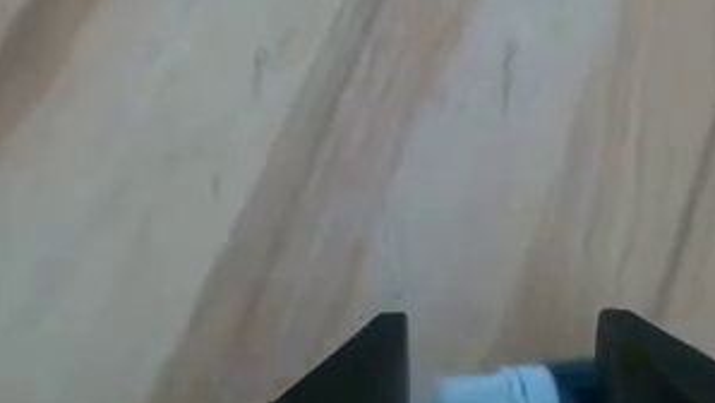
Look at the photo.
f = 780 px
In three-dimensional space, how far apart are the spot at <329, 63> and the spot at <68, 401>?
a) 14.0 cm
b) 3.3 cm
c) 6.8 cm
c
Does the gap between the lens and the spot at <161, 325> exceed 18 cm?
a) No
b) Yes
a
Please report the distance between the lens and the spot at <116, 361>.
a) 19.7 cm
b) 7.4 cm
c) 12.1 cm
c
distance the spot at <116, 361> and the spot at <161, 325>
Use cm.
0.8 cm
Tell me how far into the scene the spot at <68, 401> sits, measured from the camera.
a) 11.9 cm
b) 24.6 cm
a
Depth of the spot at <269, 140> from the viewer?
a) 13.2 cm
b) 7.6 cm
a
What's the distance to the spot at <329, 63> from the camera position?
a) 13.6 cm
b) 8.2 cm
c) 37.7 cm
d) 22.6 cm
a
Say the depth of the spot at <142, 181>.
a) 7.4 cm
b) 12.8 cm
b
